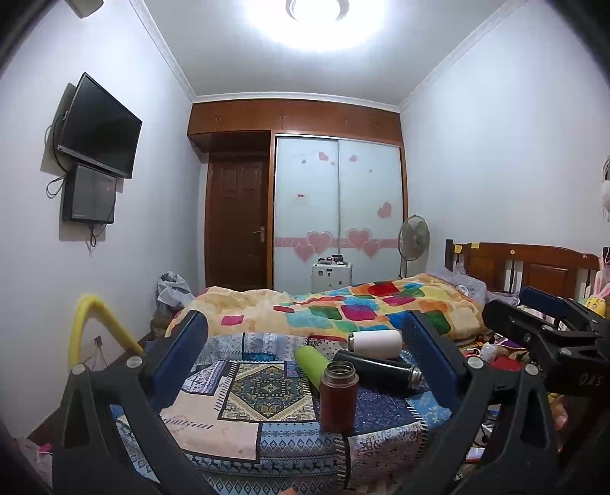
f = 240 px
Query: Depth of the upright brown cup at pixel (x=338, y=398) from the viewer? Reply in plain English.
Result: Its depth is about 0.29 m.
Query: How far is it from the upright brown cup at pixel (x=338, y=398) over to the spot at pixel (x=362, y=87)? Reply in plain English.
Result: Somewhere around 2.74 m.
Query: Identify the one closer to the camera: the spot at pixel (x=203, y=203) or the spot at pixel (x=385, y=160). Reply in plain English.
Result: The spot at pixel (x=385, y=160).
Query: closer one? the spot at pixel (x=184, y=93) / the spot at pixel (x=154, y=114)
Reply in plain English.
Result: That's the spot at pixel (x=154, y=114).
